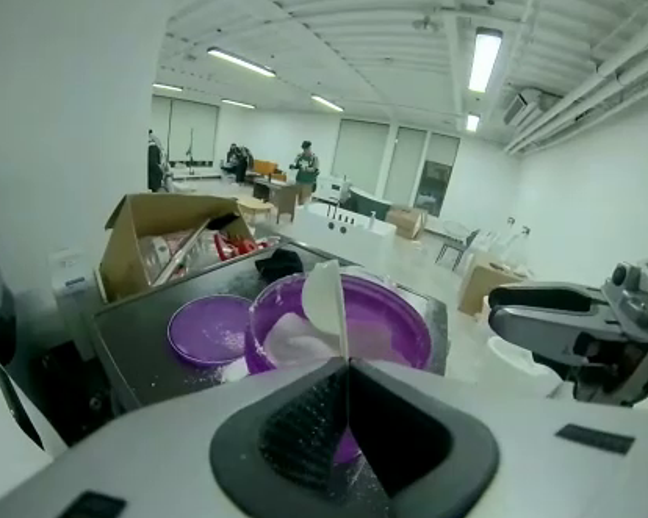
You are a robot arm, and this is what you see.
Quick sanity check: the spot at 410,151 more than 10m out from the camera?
no

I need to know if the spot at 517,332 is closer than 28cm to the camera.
yes

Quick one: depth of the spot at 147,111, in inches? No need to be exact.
Maybe 38in.

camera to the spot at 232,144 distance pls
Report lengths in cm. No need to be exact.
It's roughly 467cm from the lens.

